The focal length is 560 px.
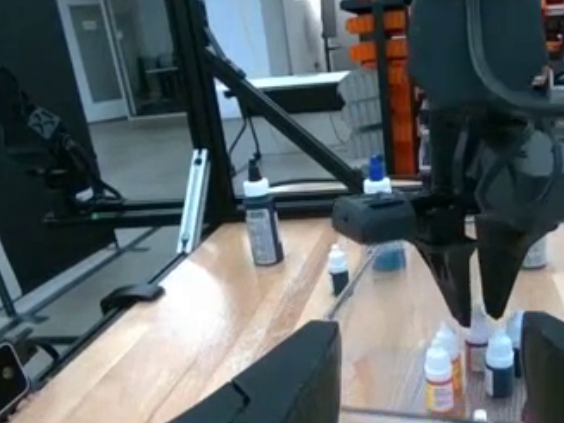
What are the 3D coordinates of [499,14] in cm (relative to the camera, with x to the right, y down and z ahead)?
(9.5, -8.7, 23.7)

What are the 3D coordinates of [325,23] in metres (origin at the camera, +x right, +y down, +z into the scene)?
(0.319, -1.328, 4.023)

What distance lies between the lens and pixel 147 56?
4.322m

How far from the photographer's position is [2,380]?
43.2cm

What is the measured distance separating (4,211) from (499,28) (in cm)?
272.0

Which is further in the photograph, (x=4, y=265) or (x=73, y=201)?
(x=4, y=265)

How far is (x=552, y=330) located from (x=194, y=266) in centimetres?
61.3

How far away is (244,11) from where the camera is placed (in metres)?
4.151

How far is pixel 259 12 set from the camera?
13.540ft

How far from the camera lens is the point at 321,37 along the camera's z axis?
4045 millimetres

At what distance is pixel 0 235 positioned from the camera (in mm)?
2613

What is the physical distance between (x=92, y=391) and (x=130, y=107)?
4192mm

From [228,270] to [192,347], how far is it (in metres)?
0.168

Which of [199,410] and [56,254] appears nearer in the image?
[199,410]

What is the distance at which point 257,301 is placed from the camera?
1.829 feet

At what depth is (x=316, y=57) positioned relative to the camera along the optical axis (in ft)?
13.481

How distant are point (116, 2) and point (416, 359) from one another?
4.341 meters

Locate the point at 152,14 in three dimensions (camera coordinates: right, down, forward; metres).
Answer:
(-0.890, -1.393, 4.245)

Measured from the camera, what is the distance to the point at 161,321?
55.1cm

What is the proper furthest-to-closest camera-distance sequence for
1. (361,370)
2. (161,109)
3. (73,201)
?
(161,109)
(73,201)
(361,370)

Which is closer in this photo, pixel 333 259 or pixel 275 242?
pixel 333 259

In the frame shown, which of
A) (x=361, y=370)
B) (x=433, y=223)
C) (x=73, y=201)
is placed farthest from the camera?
(x=73, y=201)

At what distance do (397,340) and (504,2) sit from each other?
0.907 feet
